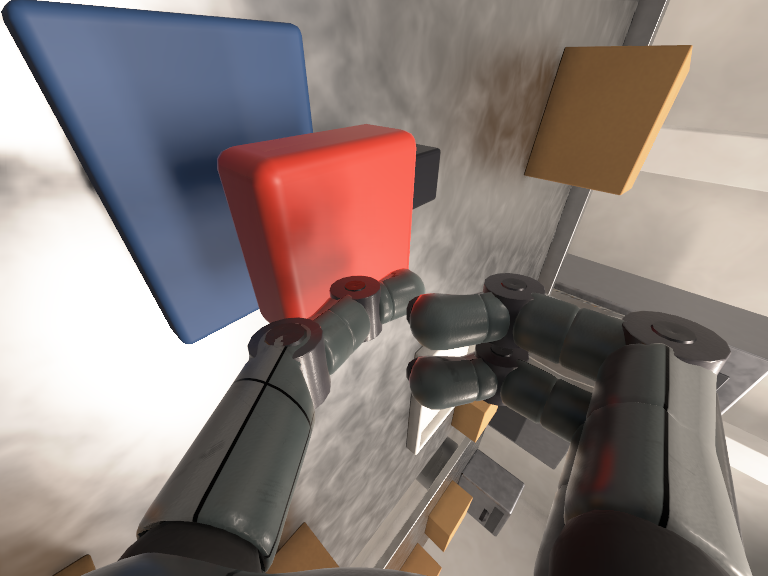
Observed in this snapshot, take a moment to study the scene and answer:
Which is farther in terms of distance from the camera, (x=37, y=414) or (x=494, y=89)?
(x=494, y=89)

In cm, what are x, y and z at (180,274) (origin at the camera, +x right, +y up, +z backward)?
(-12.5, 0.8, -19.1)

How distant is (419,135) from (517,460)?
5.876m

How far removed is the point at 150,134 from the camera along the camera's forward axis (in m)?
0.154

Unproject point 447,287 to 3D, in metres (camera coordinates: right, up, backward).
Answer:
(0.121, 0.001, -0.595)

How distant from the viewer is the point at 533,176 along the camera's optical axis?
0.647 m

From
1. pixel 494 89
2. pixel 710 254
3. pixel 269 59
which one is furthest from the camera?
pixel 710 254

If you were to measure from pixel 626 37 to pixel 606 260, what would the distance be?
255.1 cm

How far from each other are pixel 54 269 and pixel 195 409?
0.158 metres

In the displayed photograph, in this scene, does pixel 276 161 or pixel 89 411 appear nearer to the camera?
pixel 276 161

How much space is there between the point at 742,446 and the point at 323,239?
3.727m

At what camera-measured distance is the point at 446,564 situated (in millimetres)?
4639

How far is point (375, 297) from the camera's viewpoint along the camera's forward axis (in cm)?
10.7

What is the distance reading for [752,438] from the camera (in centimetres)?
238.9

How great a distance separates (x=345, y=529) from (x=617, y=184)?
912mm

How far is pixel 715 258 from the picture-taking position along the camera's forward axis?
2.389 m

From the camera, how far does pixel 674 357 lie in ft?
0.193

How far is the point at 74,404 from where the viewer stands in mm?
203

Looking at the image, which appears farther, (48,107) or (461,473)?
(461,473)

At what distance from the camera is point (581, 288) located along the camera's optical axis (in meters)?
2.132

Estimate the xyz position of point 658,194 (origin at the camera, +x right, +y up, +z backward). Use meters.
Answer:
(2.154, 0.734, -2.448)

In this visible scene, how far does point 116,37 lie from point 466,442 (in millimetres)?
2636

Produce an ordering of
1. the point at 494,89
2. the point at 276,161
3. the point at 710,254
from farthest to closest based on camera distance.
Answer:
1. the point at 710,254
2. the point at 494,89
3. the point at 276,161
